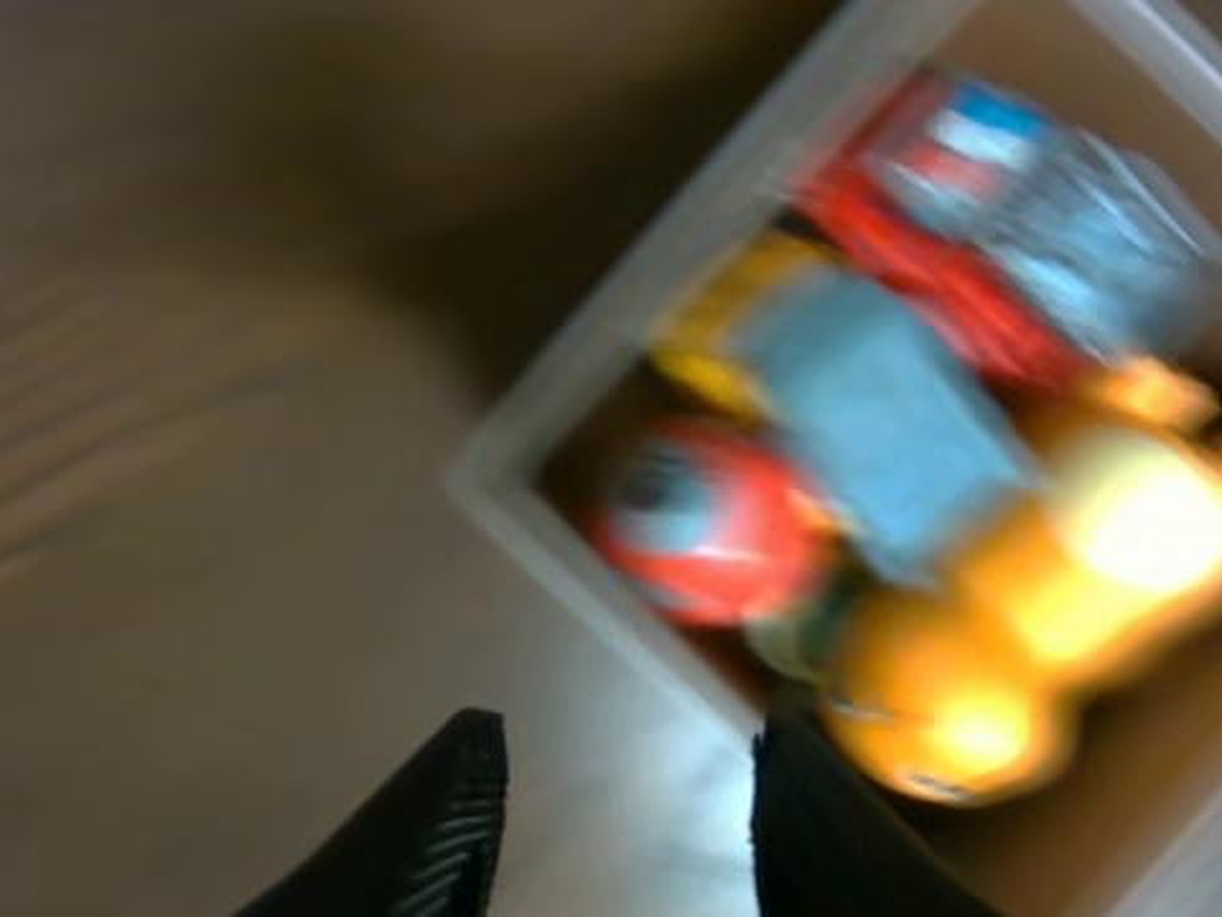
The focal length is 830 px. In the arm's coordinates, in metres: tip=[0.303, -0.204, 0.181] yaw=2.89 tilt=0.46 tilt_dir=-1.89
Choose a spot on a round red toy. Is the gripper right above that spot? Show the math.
Round red toy: pixel (706, 526)
Spot straight below the gripper: (593, 556)
Gap right in the picture ≈ 0.030 m
Gap up in the picture ≈ 0.016 m
Picture right, in the arm's axes = (cos(yaw), sin(yaw)) = (cos(2.89), sin(2.89)) = (-0.969, 0.249)
Picture up, in the arm's axes = (-sin(yaw), cos(yaw)) = (-0.249, -0.969)
Move = gap right * picture right + gap up * picture up = 0.030 * (-0.969, 0.249) + 0.016 * (-0.249, -0.969) = (-0.033, -0.008) m
Target = tip + move = (0.303, -0.204) + (-0.033, -0.008) = (0.270, -0.212) m
Distance to move = sqrt((-0.033)^2 + (-0.008)^2) = 0.034 m
Lined up (within 0.02 m)? 0.034 >= 0.02, so no
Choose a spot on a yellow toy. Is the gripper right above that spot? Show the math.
Yellow toy: pixel (1126, 551)
Spot straight below the gripper: (593, 556)
Gap right in the picture ≈ 0.140 m
Gap up in the picture ≈ 0.010 m
Picture right, in the arm's axes = (cos(yaw), sin(yaw)) = (cos(2.89), sin(2.89)) = (-0.969, 0.249)
Picture up, in the arm's axes = (-sin(yaw), cos(yaw)) = (-0.249, -0.969)
Move = gap right * picture right + gap up * picture up = 0.140 * (-0.969, 0.249) + 0.010 * (-0.249, -0.969) = (-0.138, 0.025) m
Target = tip + move = (0.303, -0.204) + (-0.138, 0.025) = (0.165, -0.179) m
Distance to move = sqrt((-0.138)^2 + 0.025^2) = 0.140 m
Lined up (within 0.02 m)? 0.140 >= 0.02, so no
